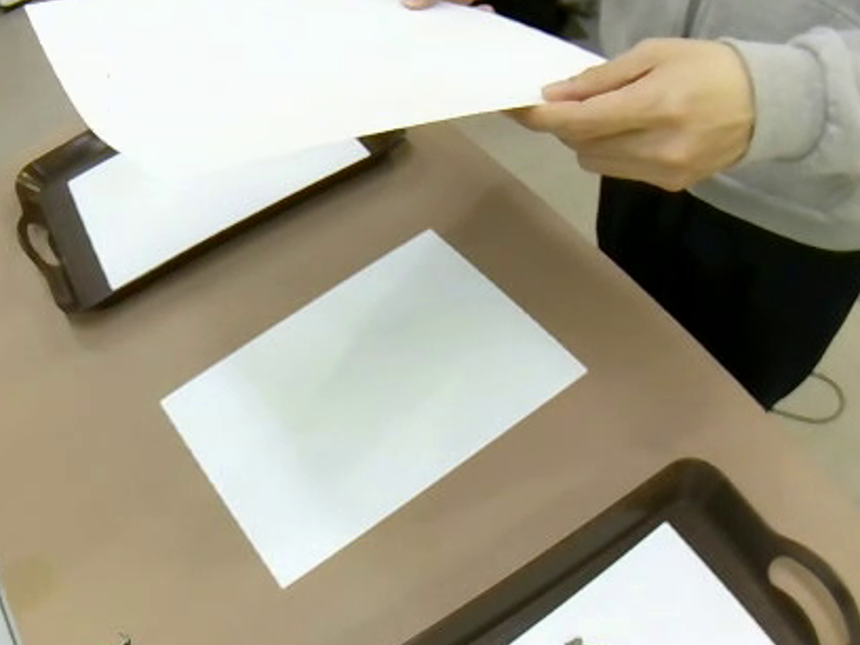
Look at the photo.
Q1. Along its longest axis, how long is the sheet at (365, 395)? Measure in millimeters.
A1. 292 millimeters or so.

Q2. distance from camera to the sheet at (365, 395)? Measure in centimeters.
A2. Somewhere near 61.9 centimeters.

